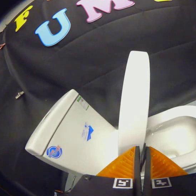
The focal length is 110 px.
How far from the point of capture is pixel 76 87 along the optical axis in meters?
0.94

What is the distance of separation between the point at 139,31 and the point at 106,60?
33.1 centimetres

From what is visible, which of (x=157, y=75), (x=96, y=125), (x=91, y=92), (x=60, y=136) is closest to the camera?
(x=60, y=136)

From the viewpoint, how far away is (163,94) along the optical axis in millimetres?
858

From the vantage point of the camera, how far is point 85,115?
1.777 feet

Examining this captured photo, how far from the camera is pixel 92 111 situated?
60.0 centimetres

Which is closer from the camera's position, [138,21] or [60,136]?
[60,136]

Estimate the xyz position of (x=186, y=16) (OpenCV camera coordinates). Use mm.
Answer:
(555, -727, 438)

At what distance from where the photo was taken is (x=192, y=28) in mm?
484

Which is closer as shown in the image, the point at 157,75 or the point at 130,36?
the point at 130,36

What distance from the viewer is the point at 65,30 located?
698mm

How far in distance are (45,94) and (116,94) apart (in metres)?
0.68

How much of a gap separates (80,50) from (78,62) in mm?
100

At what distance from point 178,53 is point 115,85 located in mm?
574

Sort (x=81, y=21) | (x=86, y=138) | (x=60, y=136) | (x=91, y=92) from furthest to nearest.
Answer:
(x=91, y=92) → (x=81, y=21) → (x=86, y=138) → (x=60, y=136)

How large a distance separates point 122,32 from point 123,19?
0.12 m

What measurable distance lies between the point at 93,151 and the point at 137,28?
853mm

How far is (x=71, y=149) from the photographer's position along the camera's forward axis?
0.38 meters

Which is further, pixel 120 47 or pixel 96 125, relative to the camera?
pixel 120 47

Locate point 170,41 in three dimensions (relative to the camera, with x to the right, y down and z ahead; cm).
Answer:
(47.2, -48.4, 59.9)

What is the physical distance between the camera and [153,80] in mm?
797

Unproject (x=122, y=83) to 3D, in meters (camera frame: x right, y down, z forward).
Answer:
(0.185, -0.132, 0.861)

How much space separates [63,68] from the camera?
86.0cm
